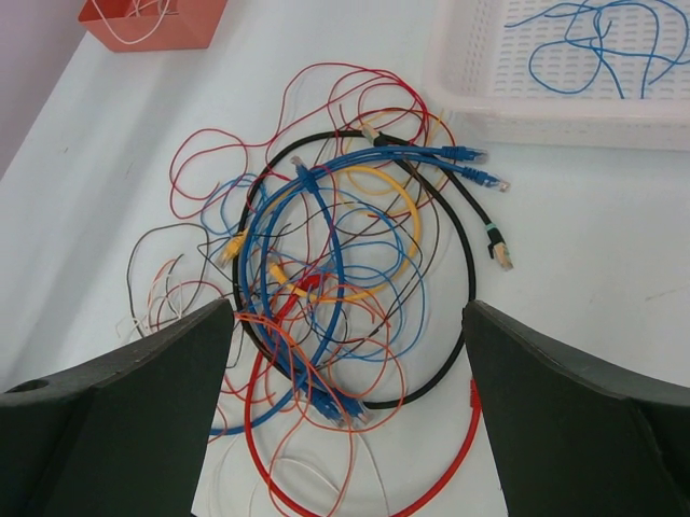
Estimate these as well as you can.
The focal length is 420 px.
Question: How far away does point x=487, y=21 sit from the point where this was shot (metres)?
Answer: 0.433

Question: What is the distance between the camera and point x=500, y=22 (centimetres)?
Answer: 44.5

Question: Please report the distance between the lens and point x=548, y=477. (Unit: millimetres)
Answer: 86

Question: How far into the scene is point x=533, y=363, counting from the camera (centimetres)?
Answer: 9.3

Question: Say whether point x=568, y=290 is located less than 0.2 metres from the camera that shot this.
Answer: no

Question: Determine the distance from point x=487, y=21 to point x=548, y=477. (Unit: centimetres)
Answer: 46.6

